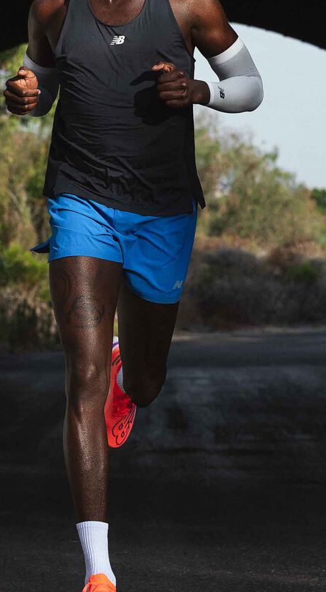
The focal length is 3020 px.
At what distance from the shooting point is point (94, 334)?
9934 millimetres

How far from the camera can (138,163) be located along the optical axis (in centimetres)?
1027

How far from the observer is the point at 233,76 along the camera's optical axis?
34.9ft

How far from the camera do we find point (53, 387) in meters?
32.8

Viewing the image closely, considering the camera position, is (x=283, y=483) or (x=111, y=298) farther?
(x=283, y=483)

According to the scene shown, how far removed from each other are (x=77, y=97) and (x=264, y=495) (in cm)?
664

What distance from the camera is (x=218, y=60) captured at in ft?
35.0

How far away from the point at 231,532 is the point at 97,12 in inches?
169

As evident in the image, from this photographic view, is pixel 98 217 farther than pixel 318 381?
No

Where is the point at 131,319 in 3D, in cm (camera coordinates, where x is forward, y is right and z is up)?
(1082, -11, -8)

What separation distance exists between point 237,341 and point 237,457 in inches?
1359

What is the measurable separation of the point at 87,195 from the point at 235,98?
2.14 feet

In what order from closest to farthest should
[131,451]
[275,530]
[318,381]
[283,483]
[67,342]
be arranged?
[67,342] < [275,530] < [283,483] < [131,451] < [318,381]

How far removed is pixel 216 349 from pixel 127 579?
120 ft

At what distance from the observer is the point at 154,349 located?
10882 mm

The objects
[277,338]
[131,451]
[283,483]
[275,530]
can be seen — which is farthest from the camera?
[277,338]

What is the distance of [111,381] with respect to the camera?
1134 cm

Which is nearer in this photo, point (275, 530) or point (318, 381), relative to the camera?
point (275, 530)

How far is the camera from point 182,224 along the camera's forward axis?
1050cm

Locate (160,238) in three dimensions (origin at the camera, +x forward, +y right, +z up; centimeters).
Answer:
(1042, -1, 20)

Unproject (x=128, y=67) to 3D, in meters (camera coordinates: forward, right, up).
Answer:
(10.22, -0.12, 0.77)

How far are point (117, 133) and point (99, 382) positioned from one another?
88 centimetres

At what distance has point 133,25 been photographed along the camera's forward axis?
1028cm
